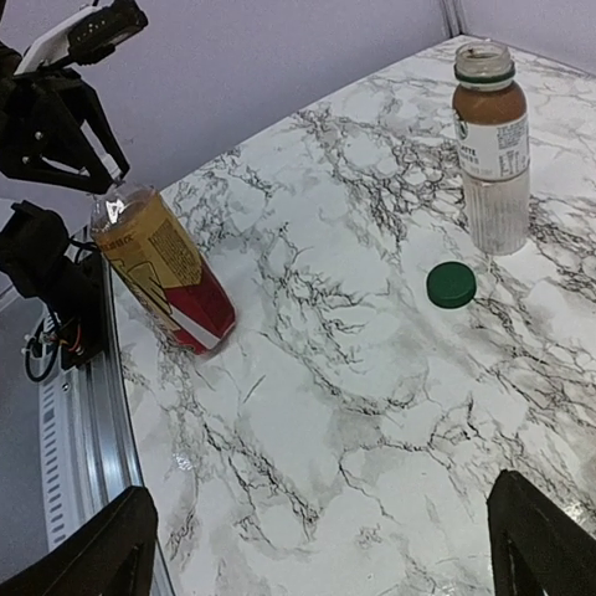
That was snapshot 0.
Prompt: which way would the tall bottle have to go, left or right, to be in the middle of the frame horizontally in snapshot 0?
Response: Left.

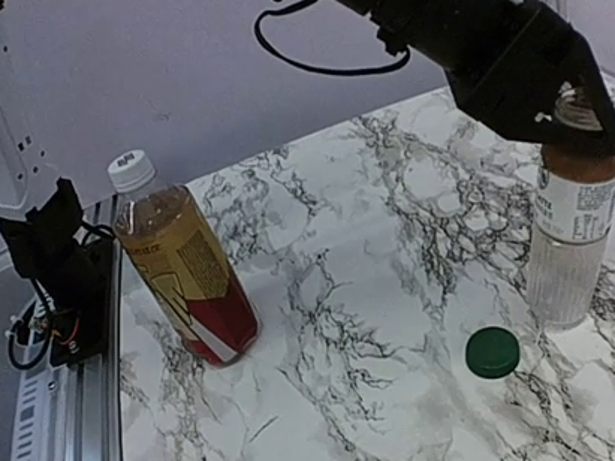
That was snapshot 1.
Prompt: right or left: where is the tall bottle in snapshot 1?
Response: Left.

